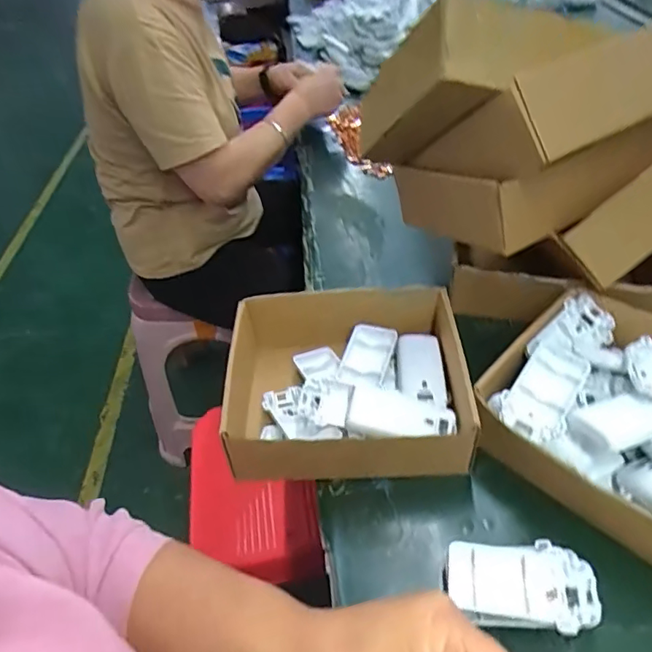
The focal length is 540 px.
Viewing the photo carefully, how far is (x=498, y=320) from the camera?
59.5cm

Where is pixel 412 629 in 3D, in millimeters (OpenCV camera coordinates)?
(39, 137, 245)

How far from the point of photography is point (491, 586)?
0.365 m

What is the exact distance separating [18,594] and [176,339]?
0.953 m

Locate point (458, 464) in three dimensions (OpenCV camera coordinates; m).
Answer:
(0.111, 0.116, 0.455)

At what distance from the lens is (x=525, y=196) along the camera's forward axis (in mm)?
491

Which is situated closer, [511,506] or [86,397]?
[511,506]

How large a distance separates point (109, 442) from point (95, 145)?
894 mm

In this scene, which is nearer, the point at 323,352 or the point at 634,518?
the point at 634,518

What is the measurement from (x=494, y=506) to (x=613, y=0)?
1.618 m

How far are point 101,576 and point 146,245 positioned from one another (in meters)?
0.758

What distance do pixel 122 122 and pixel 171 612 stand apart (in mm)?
718

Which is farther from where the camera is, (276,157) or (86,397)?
(86,397)

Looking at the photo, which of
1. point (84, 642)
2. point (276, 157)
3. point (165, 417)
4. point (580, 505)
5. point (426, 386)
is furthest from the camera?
point (165, 417)

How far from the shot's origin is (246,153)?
2.740 ft

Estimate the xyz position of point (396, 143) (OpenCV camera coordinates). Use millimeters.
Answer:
(71, -184, 543)

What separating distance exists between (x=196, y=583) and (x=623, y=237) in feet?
1.468

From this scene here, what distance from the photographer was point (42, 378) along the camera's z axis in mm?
1634

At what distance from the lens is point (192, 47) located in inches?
33.68

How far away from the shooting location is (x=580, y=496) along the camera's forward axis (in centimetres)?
41.3

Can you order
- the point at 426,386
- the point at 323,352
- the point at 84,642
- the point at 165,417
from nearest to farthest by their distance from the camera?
1. the point at 84,642
2. the point at 426,386
3. the point at 323,352
4. the point at 165,417

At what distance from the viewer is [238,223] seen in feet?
3.321

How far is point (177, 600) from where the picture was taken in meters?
0.311
